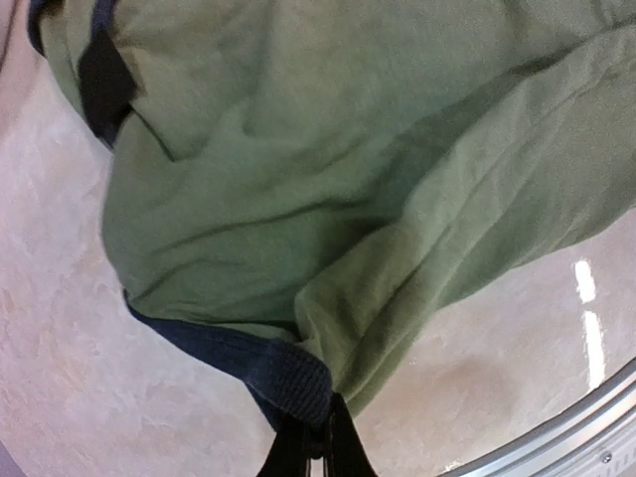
Operator: Find the depth of the spot at (546, 426). Answer in millimetres. Leave out the unit.
Robot: 166
Operator: Find the depth of the spot at (459, 388). Answer in millimetres. Leave out the unit.
Robot: 167
Operator: Find the depth of the spot at (22, 256). Answer in millimetres. Leave out the unit.
Robot: 179
Operator: Find the depth of the spot at (196, 111). Answer in millimetres. Leave out the unit.
Robot: 146
